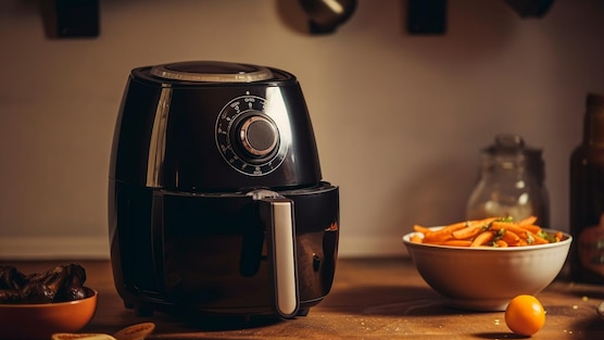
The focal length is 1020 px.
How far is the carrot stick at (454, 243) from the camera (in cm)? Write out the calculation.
Edge pixels: (437, 243), (471, 243)
Physical size ≈ 4.5 cm
Size in pixels = 471 − 437 = 34 px
Depth = focal length × physical size / size in pixels = 1020 × 4.5 / 34 = 135.0 cm
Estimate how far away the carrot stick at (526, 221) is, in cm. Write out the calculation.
Edge pixels: (519, 225), (537, 217)
Physical size ≈ 2.7 cm
Size in pixels = √((537 − 519)² + (225 − 217)²) = 20 px
Depth = focal length × physical size / size in pixels = 1020 × 2.7 / 20 = 137.7 cm
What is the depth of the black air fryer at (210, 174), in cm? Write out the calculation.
Edge pixels: (224, 61), (224, 314)
Physical size ≈ 29.2 cm
Size in pixels = 314 − 61 = 253 px
Depth = focal length × physical size / size in pixels = 1020 × 29.2 / 253 = 117.7 cm
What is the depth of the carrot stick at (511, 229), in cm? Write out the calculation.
Edge pixels: (491, 223), (526, 233)
Physical size ≈ 4.8 cm
Size in pixels = √((526 − 491)² + (233 − 223)²) = 36 px
Depth = focal length × physical size / size in pixels = 1020 × 4.8 / 36 = 136.0 cm
